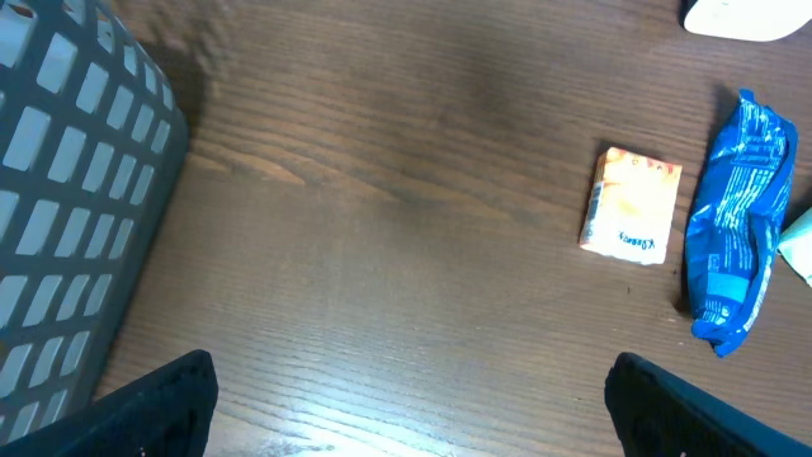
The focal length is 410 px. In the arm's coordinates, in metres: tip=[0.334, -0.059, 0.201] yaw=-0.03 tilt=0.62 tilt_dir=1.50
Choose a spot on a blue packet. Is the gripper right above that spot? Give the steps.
Blue packet: pixel (742, 196)
Where the gripper would land: (398, 323)
Error right in the picture ≈ 0.251 m
Error up in the picture ≈ 0.095 m
Picture right, in the arm's axes = (cos(yaw), sin(yaw)) = (cos(-0.03), sin(-0.03)) = (1.000, -0.030)
Picture up, in the arm's axes = (-sin(yaw), cos(yaw)) = (0.030, 1.000)
Move = error right * picture right + error up * picture up = 0.251 * (1.000, -0.030) + 0.095 * (0.030, 1.000) = (0.254, 0.087) m
New position = tip + move = (0.334, -0.059) + (0.254, 0.087) = (0.588, 0.028) m
Distance to move = sqrt(0.254^2 + 0.087^2) = 0.268 m
Lined up (within 0.02 m)? 0.268 >= 0.02, so no
